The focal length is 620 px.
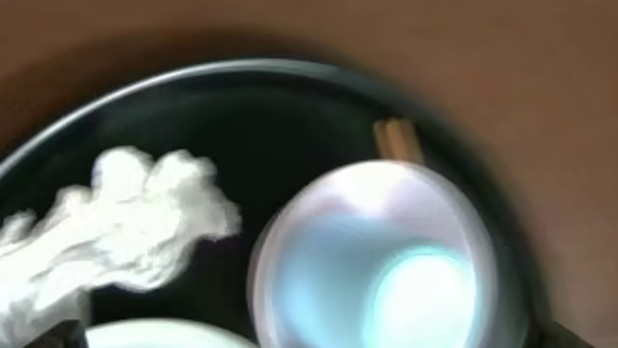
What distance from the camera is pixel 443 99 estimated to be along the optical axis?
14.82 inches

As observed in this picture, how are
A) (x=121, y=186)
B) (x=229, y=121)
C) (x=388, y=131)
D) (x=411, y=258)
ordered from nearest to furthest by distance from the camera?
(x=411, y=258)
(x=121, y=186)
(x=229, y=121)
(x=388, y=131)

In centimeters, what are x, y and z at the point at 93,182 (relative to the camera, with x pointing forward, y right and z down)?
(28.9, -10.1, 0.4)

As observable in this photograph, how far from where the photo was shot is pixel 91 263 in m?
0.28

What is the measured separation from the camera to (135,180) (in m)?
0.29

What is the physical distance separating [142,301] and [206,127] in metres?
0.09

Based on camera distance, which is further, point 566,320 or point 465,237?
point 566,320

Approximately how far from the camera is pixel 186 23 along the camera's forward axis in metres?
0.32

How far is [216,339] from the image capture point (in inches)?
11.94

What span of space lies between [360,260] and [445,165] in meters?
0.12

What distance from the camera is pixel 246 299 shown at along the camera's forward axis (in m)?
0.32

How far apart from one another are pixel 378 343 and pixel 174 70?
15.7cm

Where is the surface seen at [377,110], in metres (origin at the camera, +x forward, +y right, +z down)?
(0.342, 0.038, -0.036)

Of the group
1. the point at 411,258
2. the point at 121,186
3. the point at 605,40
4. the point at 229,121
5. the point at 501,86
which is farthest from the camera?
the point at 605,40

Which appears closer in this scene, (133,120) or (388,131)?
(133,120)

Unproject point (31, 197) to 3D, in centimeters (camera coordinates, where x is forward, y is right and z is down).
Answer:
(27.7, -12.5, 1.0)

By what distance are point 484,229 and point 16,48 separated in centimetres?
27.7

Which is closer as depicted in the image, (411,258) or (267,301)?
(411,258)

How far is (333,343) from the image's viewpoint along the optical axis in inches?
10.95

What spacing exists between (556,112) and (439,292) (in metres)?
0.21

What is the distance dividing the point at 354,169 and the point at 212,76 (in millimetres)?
85

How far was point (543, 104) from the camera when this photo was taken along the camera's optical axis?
40.7 centimetres

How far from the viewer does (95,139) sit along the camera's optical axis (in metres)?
0.29
